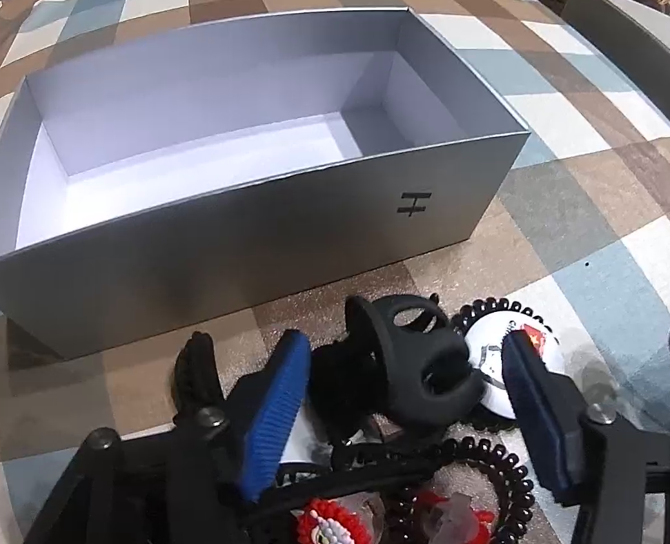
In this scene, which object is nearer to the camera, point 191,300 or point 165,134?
point 191,300

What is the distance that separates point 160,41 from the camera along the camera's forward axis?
13.1 centimetres

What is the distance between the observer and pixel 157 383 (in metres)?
0.128

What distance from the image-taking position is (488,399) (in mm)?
123

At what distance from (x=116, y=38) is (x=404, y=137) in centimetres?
24.4

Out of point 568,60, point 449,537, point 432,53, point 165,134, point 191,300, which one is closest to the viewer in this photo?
point 449,537

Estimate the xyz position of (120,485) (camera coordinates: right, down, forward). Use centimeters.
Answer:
(-4.4, 4.2, 6.1)

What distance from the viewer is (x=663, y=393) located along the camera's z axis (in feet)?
0.440

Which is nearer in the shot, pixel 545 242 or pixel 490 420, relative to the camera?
pixel 490 420

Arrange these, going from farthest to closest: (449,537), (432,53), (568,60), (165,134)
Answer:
(568,60) > (165,134) > (432,53) > (449,537)

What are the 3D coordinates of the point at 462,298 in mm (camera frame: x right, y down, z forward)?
(51, 11, 154)

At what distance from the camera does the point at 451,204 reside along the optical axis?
0.133 metres

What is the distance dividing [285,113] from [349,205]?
10.1cm

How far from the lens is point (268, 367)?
98mm

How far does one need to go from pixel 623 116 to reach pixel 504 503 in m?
0.310

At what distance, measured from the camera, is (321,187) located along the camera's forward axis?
10.1 centimetres

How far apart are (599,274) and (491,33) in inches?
9.72

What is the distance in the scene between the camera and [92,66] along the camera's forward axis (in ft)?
0.413

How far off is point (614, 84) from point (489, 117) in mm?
280

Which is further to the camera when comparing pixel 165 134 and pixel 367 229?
pixel 165 134

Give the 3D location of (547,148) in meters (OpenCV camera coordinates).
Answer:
(0.129, -0.075, 0.210)

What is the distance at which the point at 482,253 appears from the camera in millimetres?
166

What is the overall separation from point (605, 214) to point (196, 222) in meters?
0.209
